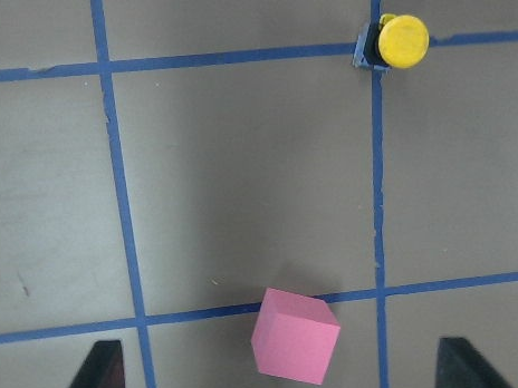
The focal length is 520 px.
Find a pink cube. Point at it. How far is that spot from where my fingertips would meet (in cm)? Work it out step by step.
Where the fingertips would meet: pixel (280, 348), depth ≈ 15.9 cm
Pink cube: pixel (296, 331), depth ≈ 45.5 cm
Forward = object depth - fingertip depth = 45.5 - 15.9 = 29.6 cm
Right of the fingertips ≈ 3.5 cm
Down from the fingertips ≈ 5.8 cm
Total distance = √(forward² + right² + down²) = √(29.6² + 3.5² + 5.8²) = 30.4 cm
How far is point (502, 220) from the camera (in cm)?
51.7
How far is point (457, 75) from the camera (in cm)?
47.8
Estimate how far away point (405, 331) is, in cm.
53.7
